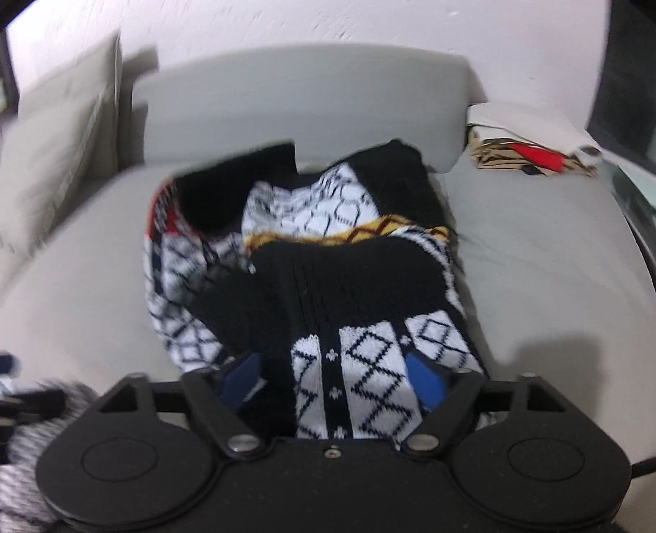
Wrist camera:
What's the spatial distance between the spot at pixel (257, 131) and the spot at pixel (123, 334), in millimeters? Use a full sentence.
From the spot at pixel (257, 131) to the spot at pixel (123, 334) it is 506 millimeters.

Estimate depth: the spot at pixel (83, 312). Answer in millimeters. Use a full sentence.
The spot at pixel (83, 312) is at a depth of 296 millimeters.

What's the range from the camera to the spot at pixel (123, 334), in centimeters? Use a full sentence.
From the viewpoint of this photo, the spot at pixel (123, 334) is 27 centimeters away.

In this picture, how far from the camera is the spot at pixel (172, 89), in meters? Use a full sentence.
From the viewpoint of this photo, the spot at pixel (172, 89) is 0.60 meters away.

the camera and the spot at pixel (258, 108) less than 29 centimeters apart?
No.

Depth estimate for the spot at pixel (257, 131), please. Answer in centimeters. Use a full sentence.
The distance between the lens and the spot at pixel (257, 131) is 60 centimeters.

